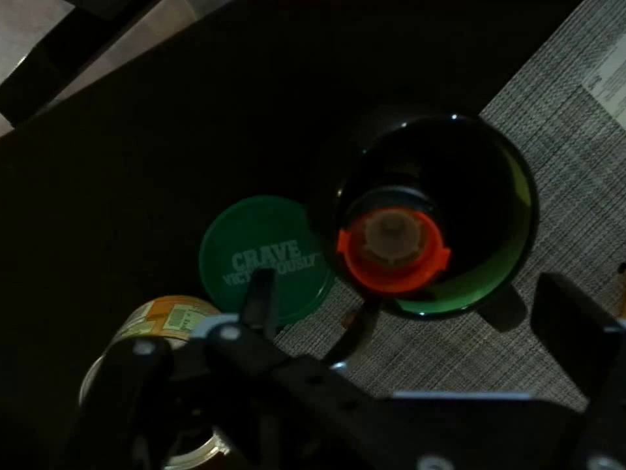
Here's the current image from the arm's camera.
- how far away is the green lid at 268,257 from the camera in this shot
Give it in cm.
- approx. 32.0 centimetres
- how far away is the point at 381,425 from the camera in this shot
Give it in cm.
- approx. 7.7 centimetres
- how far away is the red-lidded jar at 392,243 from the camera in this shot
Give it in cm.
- approx. 19.6 centimetres
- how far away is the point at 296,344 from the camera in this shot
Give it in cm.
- approx. 34.6 centimetres
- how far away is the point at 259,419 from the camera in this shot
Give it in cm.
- approx. 9.8 centimetres
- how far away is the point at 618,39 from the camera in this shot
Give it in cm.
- approx. 30.3 centimetres
